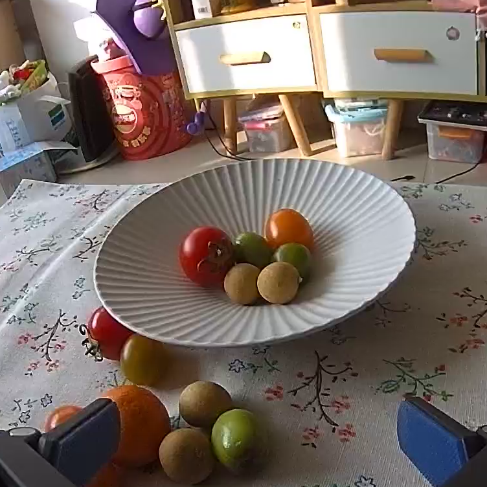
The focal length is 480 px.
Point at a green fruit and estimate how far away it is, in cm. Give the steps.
Pixel: (253, 250)
Endpoints: (234, 243), (271, 255)
Span in the image = √((271 - 234)² + (255 - 243)²) = 39 px
Actual span ≈ 2.6 cm
Depth = focal length · actual span / span in the image = 480 · 2.6 / 39 = 32.0 cm
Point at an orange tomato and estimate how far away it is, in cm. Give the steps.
Pixel: (285, 227)
Endpoints: (265, 229), (311, 228)
Span in the image = √((311 - 265)² + (229 - 228)²) = 46 px
Actual span ≈ 3.1 cm
Depth = focal length · actual span / span in the image = 480 · 3.1 / 46 = 32.3 cm
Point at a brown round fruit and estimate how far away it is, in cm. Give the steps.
Pixel: (184, 452)
Endpoints: (160, 463), (212, 450)
Span in the image = √((212 - 160)² + (463 - 450)²) = 54 px
Actual span ≈ 2.4 cm
Depth = focal length · actual span / span in the image = 480 · 2.4 / 54 = 21.3 cm
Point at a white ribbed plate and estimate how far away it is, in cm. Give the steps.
Pixel: (364, 233)
Endpoints: (95, 270), (415, 233)
Span in the image = √((415 - 95)² + (270 - 233)²) = 322 px
Actual span ≈ 20.1 cm
Depth = focal length · actual span / span in the image = 480 · 20.1 / 322 = 30.0 cm
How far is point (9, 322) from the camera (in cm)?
33.8
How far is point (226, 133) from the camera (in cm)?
128.1
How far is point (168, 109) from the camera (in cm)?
135.8
